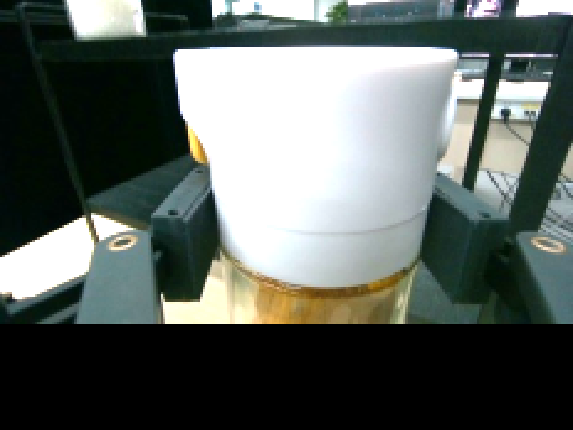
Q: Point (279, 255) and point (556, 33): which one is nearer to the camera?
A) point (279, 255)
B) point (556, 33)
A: A
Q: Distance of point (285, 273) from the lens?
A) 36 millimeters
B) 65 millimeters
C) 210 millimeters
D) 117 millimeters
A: B
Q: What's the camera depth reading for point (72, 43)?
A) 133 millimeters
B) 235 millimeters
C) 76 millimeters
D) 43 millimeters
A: B
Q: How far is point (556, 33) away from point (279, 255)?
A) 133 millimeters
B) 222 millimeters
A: A
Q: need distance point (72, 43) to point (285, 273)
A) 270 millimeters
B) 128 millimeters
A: A
